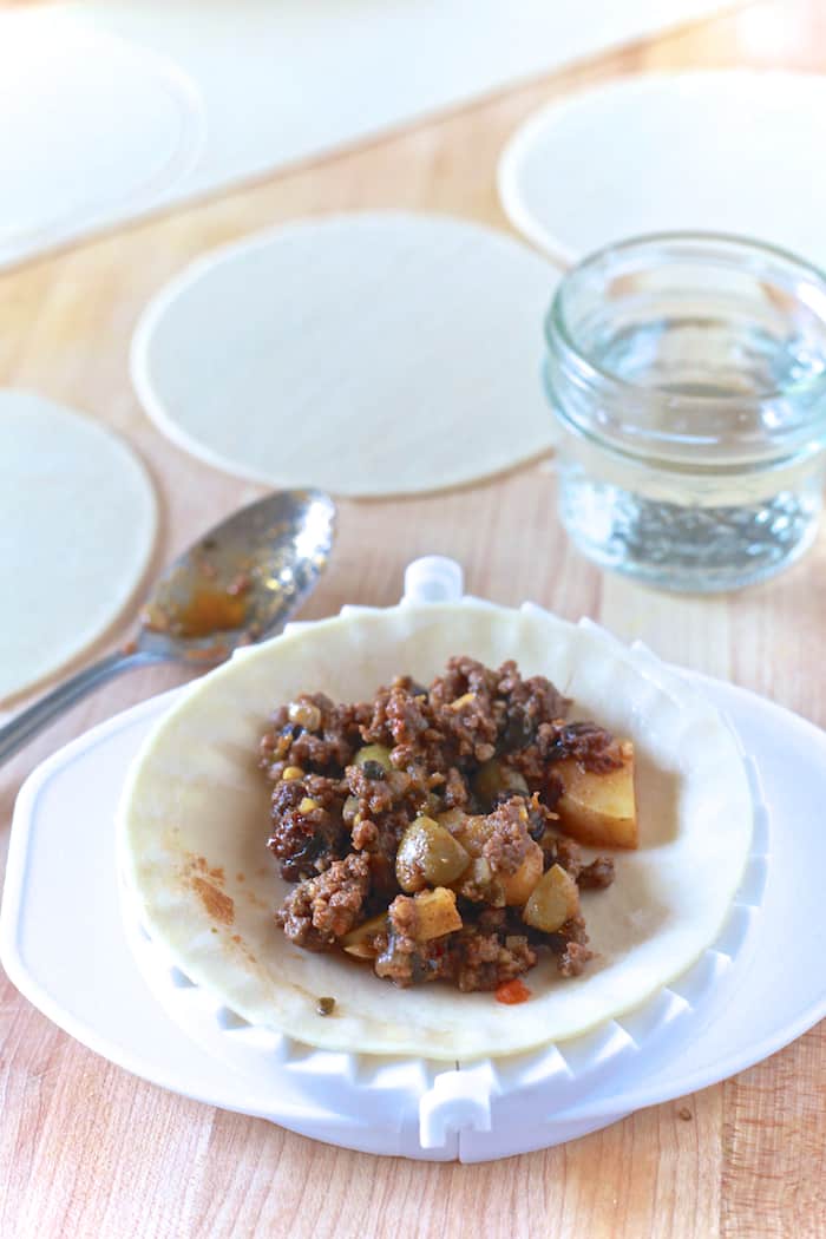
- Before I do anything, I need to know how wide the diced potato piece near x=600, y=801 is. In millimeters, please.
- I'd say 15 mm.
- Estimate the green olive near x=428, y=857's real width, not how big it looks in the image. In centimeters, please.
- Roughly 1.3 cm.
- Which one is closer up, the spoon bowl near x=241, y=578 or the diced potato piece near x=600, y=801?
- Should be the diced potato piece.
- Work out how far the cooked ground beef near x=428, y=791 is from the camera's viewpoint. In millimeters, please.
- 375 mm from the camera.
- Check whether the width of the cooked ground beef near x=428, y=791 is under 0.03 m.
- Nope
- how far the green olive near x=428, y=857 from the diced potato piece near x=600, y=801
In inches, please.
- Straight line: 1.4 in.
